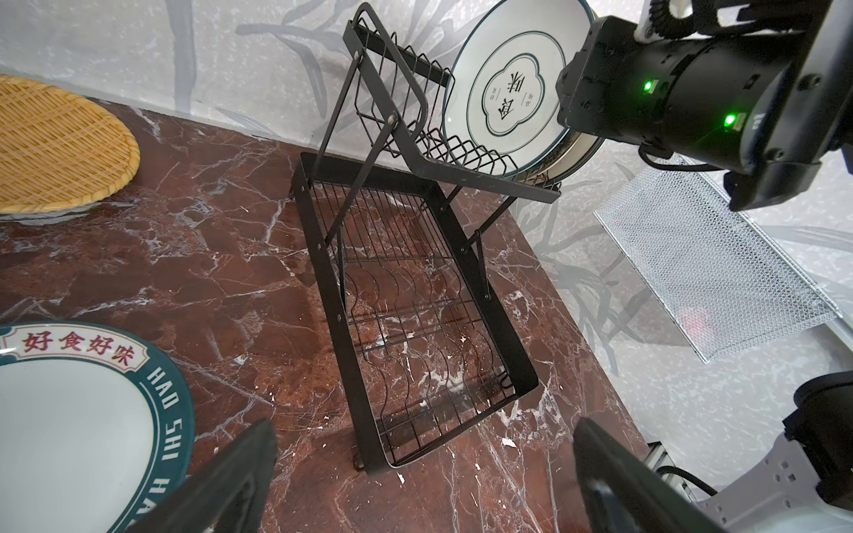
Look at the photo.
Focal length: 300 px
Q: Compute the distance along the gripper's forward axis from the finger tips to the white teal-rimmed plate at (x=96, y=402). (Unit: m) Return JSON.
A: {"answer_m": 0.108}
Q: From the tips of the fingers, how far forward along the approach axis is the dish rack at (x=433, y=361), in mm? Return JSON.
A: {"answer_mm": 284}
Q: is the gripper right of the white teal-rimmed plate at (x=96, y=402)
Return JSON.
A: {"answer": true}
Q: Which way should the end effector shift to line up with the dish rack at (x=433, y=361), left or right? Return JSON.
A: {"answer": "right"}
